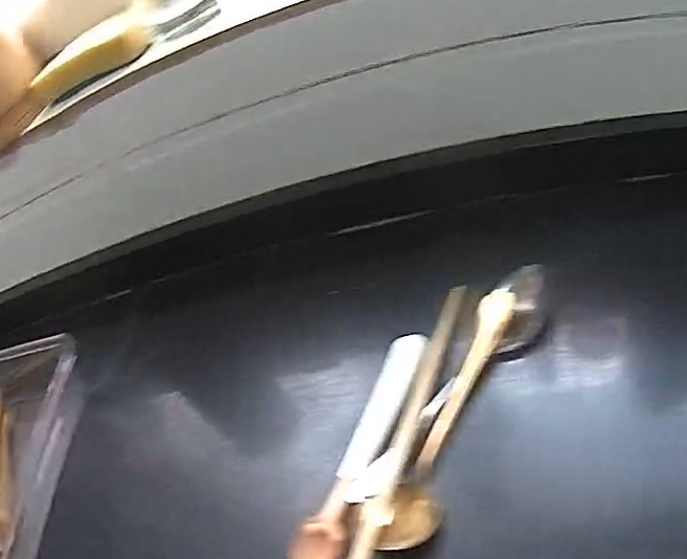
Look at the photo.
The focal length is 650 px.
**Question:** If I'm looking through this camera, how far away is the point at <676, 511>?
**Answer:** 251 millimetres

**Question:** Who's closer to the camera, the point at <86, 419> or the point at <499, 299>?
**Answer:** the point at <499, 299>

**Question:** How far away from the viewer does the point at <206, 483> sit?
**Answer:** 374 millimetres

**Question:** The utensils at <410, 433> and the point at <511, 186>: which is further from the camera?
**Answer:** the point at <511, 186>

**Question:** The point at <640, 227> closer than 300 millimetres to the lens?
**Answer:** no

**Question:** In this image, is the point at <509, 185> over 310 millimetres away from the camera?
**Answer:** yes

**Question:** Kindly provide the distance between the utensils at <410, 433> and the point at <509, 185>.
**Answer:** 197 millimetres

